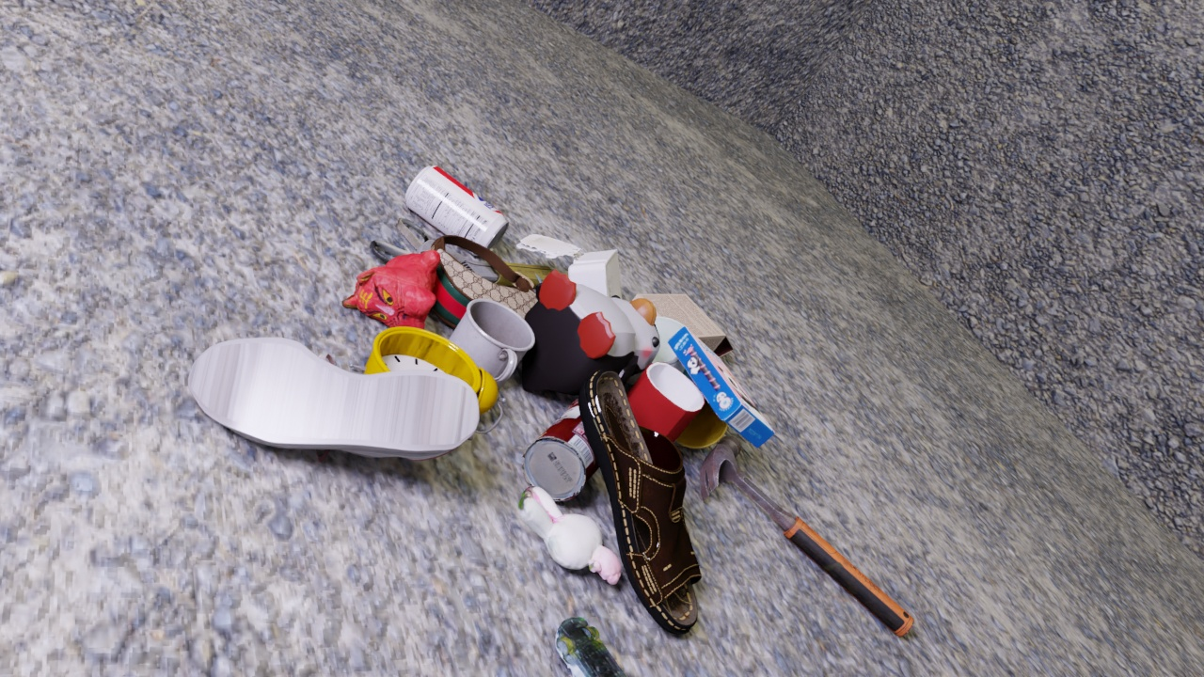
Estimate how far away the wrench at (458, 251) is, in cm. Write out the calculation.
Opposite edges: (423, 242), (542, 281)
Physical span across the line of sight ≈ 16.8 cm
Span in the image = √((542 - 423)² + (281 - 242)²) = 125 px
Focal length ≈ 860 px
Distance = focal length × physical span / span in the image = 860 × 16.8 / 125 = 115.6 cm
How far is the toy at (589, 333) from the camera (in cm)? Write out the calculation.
Opposite edges: (525, 317), (655, 317)
Physical span across the line of sight ≈ 15.7 cm
Span in the image = 655 - 525 = 130 px
Distance = focal length × physical span / span in the image = 860 × 15.7 / 130 = 103.9 cm
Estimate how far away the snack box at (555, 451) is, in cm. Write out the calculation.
Opposite edges: (576, 400), (557, 502)
Physical span across the line of sight ≈ 10.8 cm
Span in the image = √((576 - 557)² + (502 - 400)²) = 104 px
Distance = focal length × physical span / span in the image = 860 × 10.8 / 104 = 89.3 cm
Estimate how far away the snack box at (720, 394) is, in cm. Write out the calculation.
Opposite edges: (677, 329), (761, 445)
Physical span across the line of sight ≈ 17.4 cm
Span in the image = √((761 - 677)² + (445 - 329)²) = 143 px
Distance = focal length × physical span / span in the image = 860 × 17.4 / 143 = 104.6 cm
